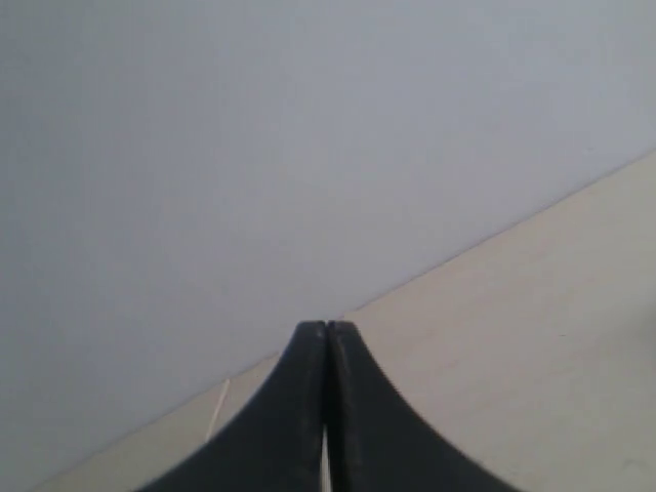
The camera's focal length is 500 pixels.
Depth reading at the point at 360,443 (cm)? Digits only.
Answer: 7.0
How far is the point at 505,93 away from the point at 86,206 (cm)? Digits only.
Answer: 54.5
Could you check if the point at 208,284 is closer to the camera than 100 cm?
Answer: Yep.
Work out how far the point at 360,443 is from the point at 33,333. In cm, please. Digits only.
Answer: 79.9
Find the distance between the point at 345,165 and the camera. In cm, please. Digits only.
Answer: 63.9
